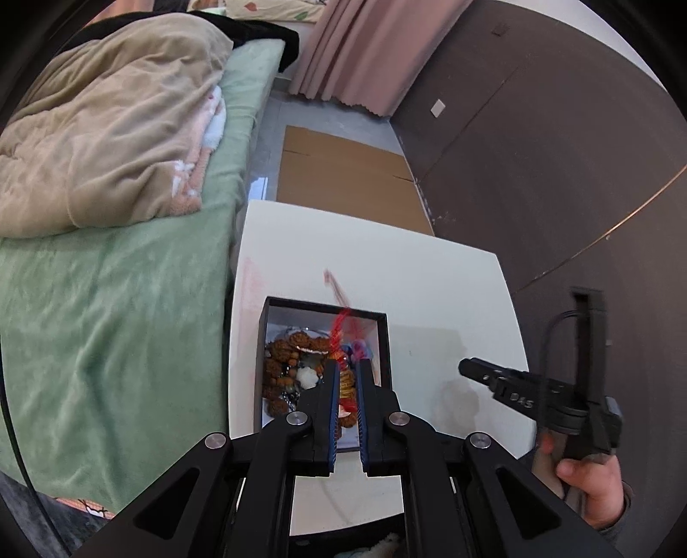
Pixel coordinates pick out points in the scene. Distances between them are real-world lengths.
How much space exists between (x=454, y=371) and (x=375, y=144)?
1359 mm

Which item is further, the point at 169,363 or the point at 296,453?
the point at 169,363

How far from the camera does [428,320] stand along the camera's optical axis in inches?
12.63

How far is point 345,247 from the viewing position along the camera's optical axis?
12.49 inches

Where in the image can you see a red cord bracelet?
[344, 326]

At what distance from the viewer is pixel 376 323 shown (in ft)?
0.753

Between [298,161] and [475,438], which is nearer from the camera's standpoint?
[475,438]

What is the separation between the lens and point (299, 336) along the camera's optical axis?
21.6cm

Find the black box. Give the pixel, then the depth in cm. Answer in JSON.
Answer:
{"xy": [326, 310], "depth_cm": 21.5}

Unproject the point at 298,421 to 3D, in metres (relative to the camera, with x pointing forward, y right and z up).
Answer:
(0.075, -0.015, -0.038)

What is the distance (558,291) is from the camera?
0.577m

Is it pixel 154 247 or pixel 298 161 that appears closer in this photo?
pixel 154 247

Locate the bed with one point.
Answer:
(107,301)

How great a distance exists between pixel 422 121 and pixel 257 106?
1126 mm

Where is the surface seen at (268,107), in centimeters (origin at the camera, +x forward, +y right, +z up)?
(111.3, -41.8, 103.4)

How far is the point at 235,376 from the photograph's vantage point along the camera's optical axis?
211 millimetres

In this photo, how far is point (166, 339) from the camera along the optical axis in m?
0.200

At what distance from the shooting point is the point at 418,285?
33.9 centimetres

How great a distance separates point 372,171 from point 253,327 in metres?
1.127

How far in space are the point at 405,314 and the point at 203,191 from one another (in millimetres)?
295
